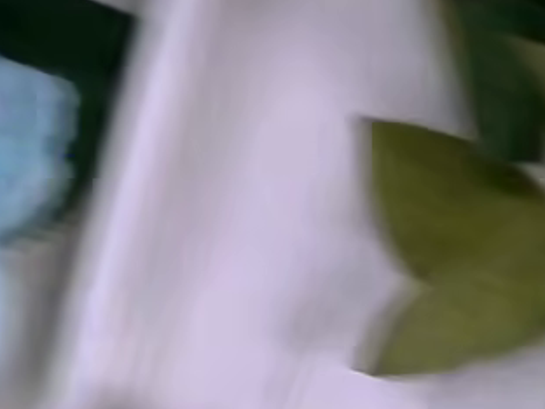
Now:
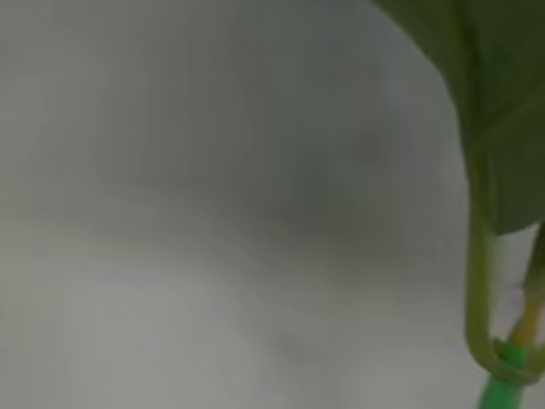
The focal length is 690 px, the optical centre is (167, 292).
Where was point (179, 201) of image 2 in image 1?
out of view
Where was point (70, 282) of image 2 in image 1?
out of view
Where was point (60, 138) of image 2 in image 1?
out of view
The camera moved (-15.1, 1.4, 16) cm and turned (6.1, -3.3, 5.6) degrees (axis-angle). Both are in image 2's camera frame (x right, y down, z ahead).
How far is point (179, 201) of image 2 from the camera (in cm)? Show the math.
Same point in image 1: out of view, so can't triangulate
Estimated depth: about 10.3 cm
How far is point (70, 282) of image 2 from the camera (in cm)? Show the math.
Same point in image 1: out of view, so can't triangulate
Estimated depth: about 11.0 cm
